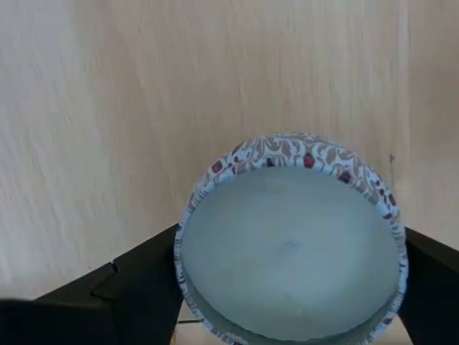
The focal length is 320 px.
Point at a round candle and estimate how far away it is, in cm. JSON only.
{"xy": [292, 255], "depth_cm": 9.3}
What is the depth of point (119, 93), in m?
0.11
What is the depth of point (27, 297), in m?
0.14
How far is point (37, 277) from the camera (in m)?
0.14
